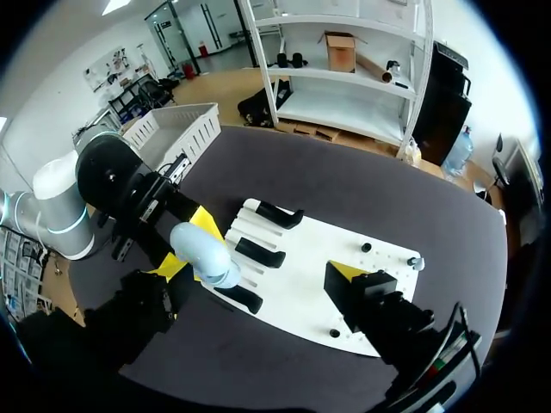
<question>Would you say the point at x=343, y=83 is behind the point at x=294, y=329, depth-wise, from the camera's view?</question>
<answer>Yes</answer>
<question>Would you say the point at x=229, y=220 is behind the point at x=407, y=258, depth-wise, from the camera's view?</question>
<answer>Yes</answer>
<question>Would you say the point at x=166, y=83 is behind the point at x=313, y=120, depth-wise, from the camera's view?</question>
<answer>Yes</answer>
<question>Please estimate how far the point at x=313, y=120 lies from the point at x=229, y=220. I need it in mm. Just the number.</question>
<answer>1360</answer>
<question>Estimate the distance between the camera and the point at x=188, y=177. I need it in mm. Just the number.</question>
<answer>366</answer>
